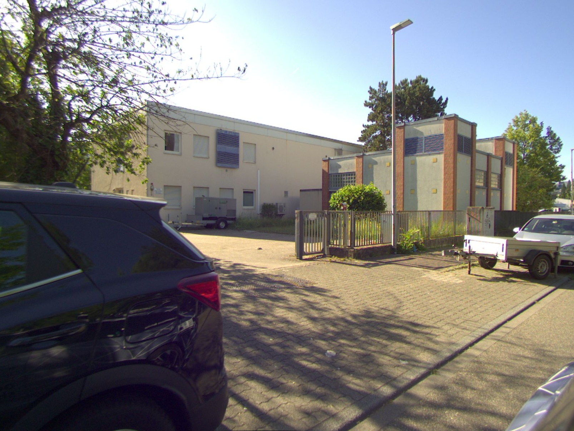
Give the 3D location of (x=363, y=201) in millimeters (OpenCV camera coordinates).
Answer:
(3850, -684, 18282)

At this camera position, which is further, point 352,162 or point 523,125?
point 523,125

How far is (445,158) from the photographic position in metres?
19.4

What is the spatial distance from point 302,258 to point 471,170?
49.4 feet

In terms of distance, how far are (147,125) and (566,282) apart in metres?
10.0

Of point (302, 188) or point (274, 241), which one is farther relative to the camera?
point (302, 188)

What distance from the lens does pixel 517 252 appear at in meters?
8.47

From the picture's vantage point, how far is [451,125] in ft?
62.4

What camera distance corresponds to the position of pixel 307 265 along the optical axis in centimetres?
855

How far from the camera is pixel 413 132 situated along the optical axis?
2138 cm

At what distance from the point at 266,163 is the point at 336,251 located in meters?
20.2

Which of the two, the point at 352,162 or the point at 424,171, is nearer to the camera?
the point at 424,171

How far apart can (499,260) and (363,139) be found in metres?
29.8

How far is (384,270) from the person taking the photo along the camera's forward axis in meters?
8.36

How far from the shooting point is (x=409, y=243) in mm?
12069

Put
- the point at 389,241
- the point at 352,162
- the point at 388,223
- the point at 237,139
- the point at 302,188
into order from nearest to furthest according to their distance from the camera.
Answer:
the point at 389,241, the point at 388,223, the point at 352,162, the point at 237,139, the point at 302,188

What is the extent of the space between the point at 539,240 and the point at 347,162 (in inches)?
619

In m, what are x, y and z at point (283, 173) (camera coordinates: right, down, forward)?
(-0.32, -3.52, 31.32)

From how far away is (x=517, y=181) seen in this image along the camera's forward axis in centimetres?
3003

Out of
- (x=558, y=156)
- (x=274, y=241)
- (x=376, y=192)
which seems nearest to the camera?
(x=274, y=241)

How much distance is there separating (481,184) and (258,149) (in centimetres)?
1606

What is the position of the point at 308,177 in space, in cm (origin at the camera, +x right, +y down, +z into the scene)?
(201, -343, 3369)

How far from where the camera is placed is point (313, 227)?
1077cm
